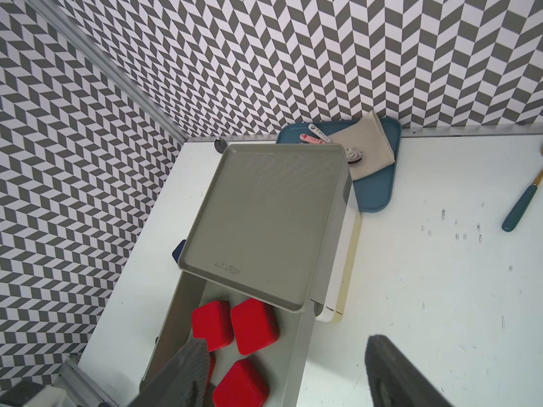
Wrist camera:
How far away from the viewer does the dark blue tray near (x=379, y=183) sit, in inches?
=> Roughly 18.8 in from the viewpoint.
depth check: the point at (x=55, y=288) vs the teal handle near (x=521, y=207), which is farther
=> The farther one is the point at (x=55, y=288).
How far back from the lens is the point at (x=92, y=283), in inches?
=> Estimated at 26.2 in.
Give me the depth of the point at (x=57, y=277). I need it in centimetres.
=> Approximately 59.9 cm.
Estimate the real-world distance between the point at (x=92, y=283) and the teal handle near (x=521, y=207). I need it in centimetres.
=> Straight line: 99.0 cm.
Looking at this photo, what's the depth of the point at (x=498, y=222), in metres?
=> Depth: 0.373 m.
